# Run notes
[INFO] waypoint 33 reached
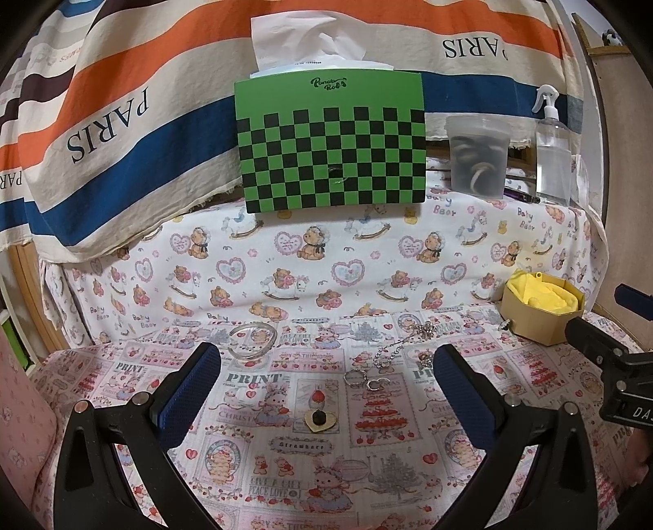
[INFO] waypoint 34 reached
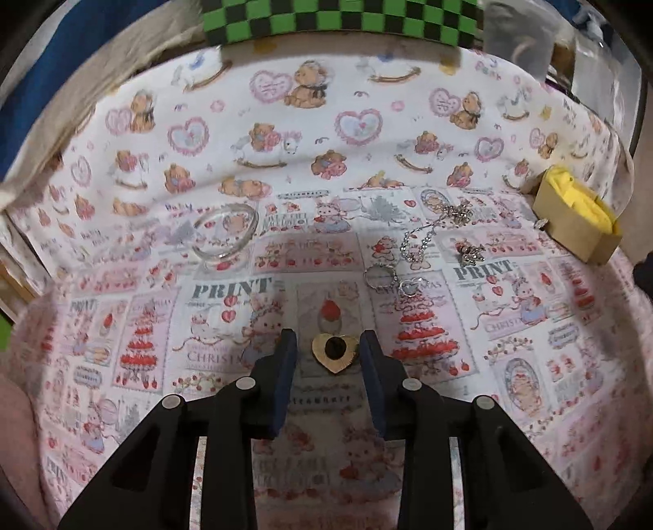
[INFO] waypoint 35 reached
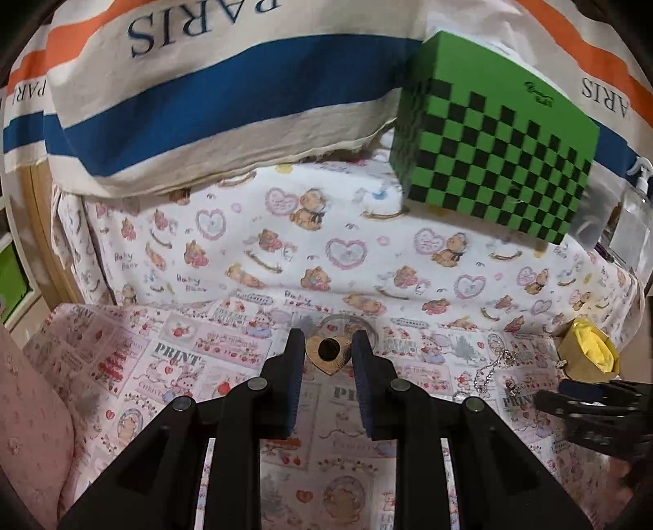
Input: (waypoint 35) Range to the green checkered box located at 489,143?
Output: around 0.132 m
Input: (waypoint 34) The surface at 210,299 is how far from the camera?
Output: around 0.146 m
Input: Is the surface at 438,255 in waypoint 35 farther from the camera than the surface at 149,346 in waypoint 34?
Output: yes
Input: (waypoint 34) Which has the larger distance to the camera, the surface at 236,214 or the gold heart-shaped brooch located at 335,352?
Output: the surface at 236,214
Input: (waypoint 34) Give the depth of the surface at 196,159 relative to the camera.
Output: around 0.171 m
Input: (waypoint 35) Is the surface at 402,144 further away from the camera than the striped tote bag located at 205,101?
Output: yes
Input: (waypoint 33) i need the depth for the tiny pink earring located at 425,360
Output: around 0.225 m
